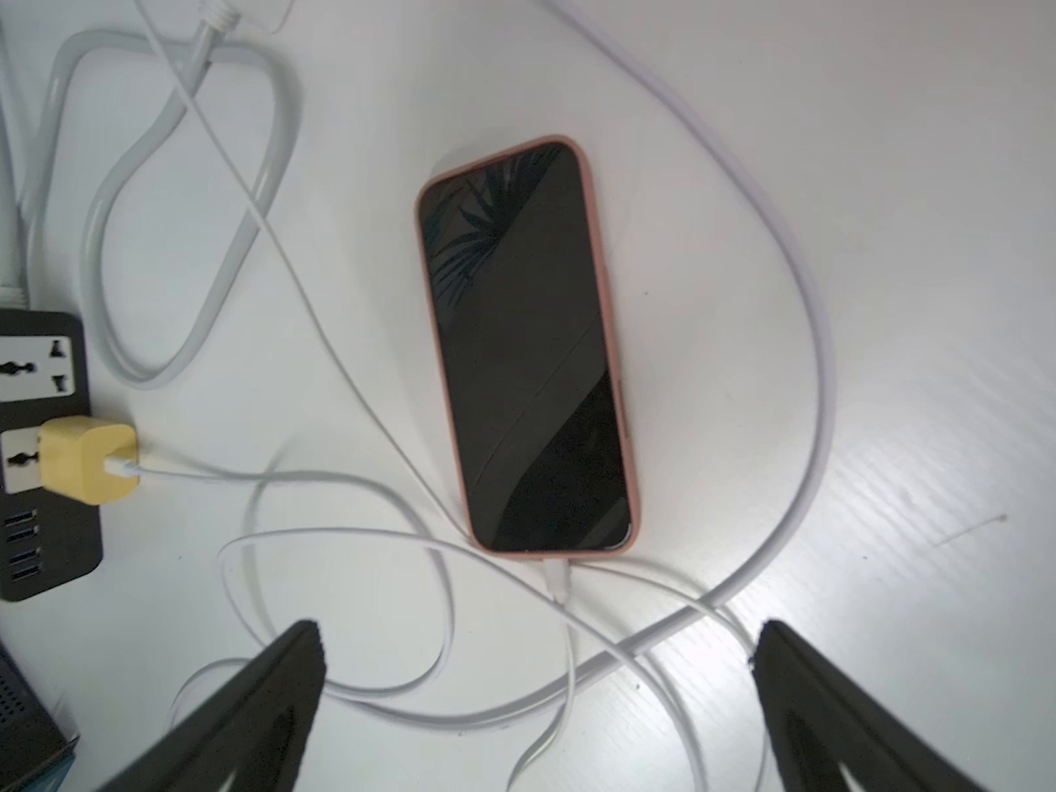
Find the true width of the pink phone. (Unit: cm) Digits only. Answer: 7.6
